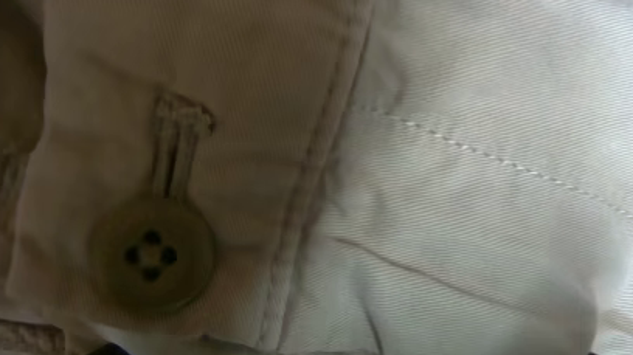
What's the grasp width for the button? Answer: 2.3 cm
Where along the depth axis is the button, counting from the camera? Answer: 9.3 cm
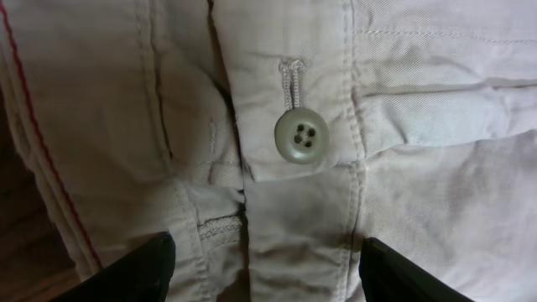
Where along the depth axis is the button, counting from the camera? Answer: 8.5 cm
